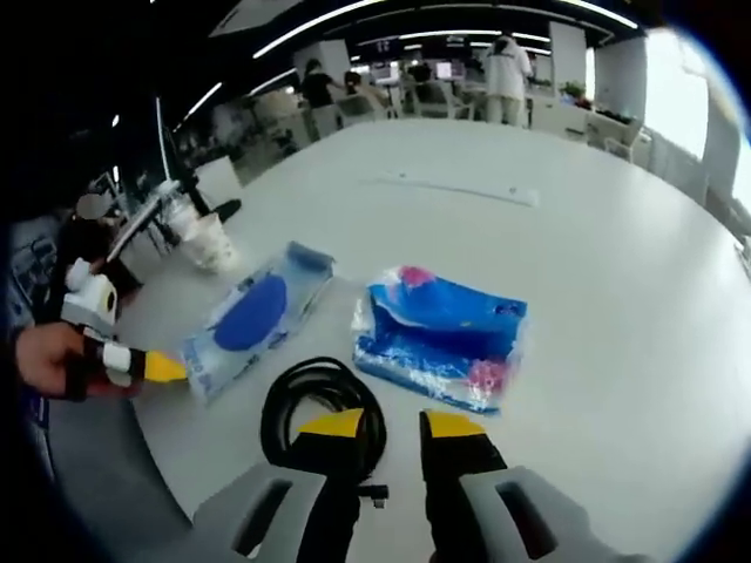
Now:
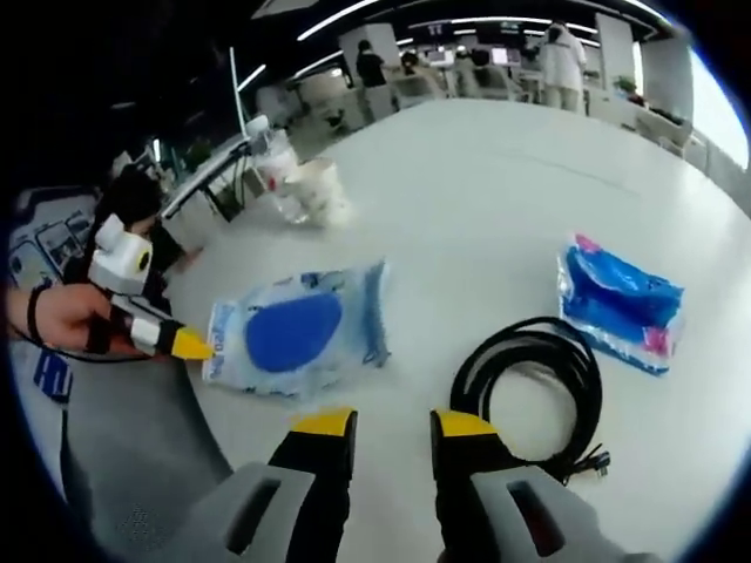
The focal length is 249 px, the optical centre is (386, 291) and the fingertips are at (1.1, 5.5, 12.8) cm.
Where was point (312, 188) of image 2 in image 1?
[202, 243]
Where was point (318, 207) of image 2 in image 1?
[208, 258]
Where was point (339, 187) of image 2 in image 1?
[225, 238]
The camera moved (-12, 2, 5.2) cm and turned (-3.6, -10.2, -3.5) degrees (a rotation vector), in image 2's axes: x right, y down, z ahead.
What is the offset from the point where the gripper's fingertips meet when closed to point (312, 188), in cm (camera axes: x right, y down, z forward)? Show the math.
Match in image 1: (202, 243)
Lens distortion: too large to triangulate
Depth by eye ~ 27.0 cm
Right of the camera ~ -8.8 cm
Down from the camera ~ -12.4 cm
Offset = (right, down, depth) - fingertips = (-8.8, -12.4, 27.0) - (1.1, 5.5, 12.8) = (-9.9, -17.9, 14.2) cm
Between the fingers? no
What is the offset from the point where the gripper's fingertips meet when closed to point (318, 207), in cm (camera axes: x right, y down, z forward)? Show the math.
Match in image 1: (208, 258)
Lens distortion: too large to triangulate
Depth by eye ~ 29.3 cm
Right of the camera ~ -8.6 cm
Down from the camera ~ -10.7 cm
Offset = (right, down, depth) - fingertips = (-8.6, -10.7, 29.3) - (1.1, 5.5, 12.8) = (-9.7, -16.2, 16.5) cm
Between the fingers? no
